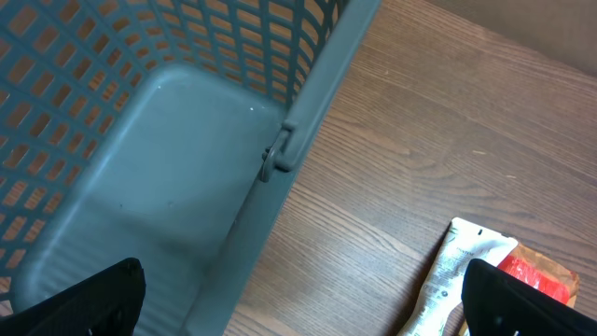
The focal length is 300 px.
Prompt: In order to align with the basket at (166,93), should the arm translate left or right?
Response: Left!

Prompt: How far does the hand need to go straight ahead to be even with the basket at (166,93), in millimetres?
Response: Looks like 355mm.

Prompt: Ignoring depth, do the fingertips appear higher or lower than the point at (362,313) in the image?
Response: The fingertips are higher in the image.

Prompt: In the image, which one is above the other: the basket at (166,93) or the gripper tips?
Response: The basket at (166,93) appears above the gripper tips in the image.

